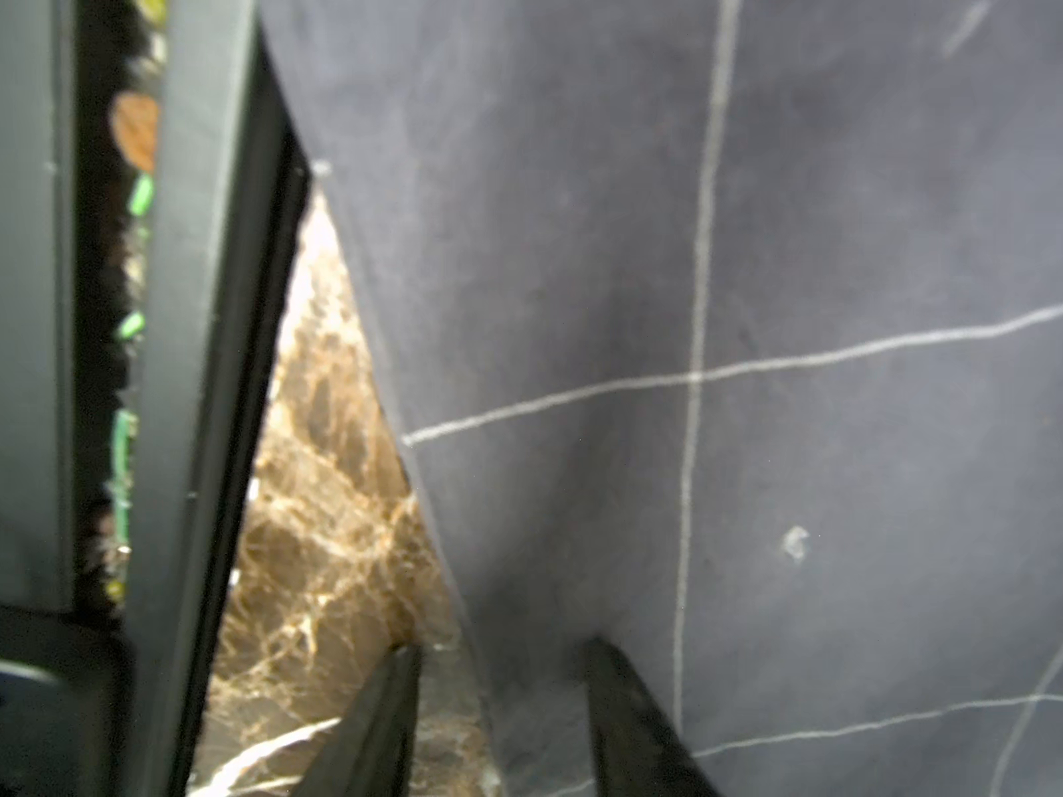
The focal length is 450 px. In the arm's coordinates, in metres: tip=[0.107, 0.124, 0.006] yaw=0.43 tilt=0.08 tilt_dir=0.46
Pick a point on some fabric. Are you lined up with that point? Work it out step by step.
Fabric: at (745, 250)
Spot straight below the gripper: (500, 662)
Offset right in the image ≈ 0.033 m
Offset up in the image ≈ 0.079 m
Image right, in the arm's axes = (cos(yaw), sin(yaw)) = (cos(0.43), sin(0.43)) = (0.909, 0.417)
Image up, in the arm's axes = (-sin(yaw), cos(yaw)) = (-0.417, 0.909)
Move = offset right * image right + offset up * image up = 0.033 * (0.909, 0.417) + 0.079 * (-0.417, 0.909) = (-0.003, 0.086) m
Goal = tip + move = (0.107, 0.124) + (-0.003, 0.086) = (0.104, 0.210) m
Distance to move = sqrt((-0.003)^2 + 0.086^2) = 0.086 m
Lined up (within 0.02 m)? 0.086 >= 0.02, so no
